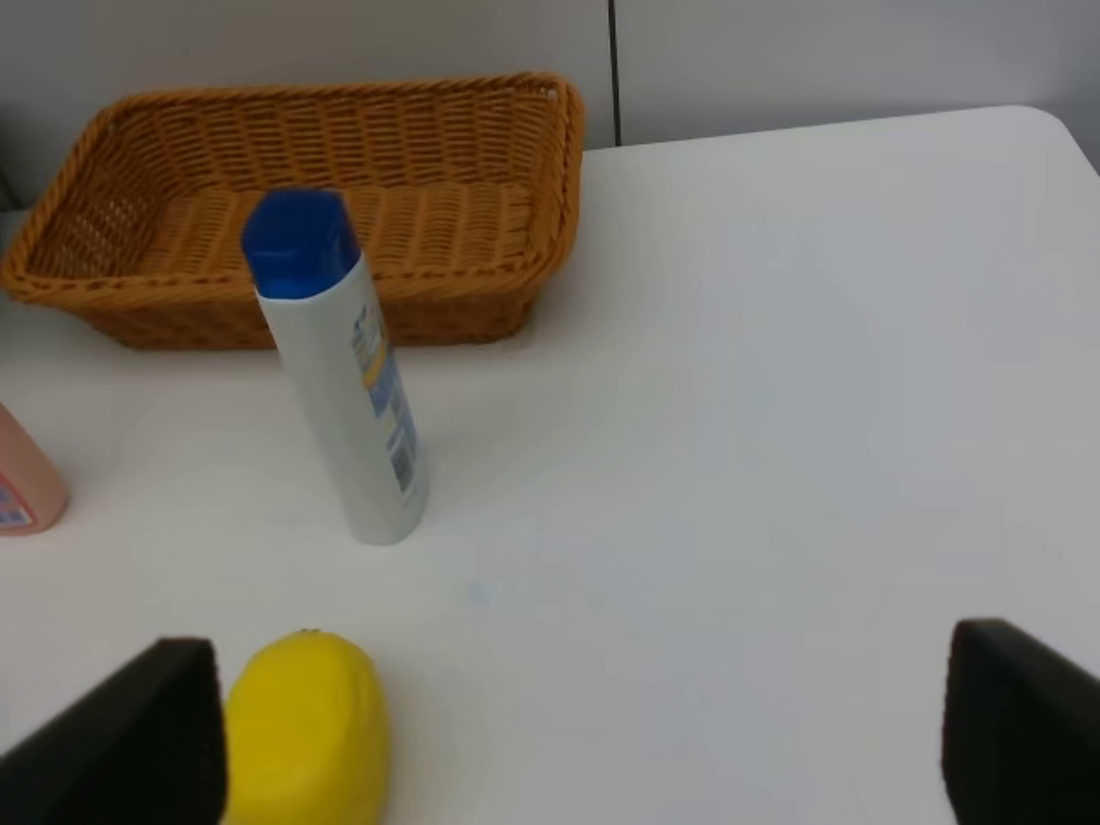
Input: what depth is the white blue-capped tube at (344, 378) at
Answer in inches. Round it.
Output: 15 inches from the camera.
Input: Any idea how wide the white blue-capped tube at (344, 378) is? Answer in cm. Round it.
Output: It measures about 4 centimeters.
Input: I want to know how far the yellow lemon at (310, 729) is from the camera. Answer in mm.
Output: Roughly 357 millimeters from the viewpoint.
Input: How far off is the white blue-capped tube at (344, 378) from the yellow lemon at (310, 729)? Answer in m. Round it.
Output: Roughly 0.13 meters.
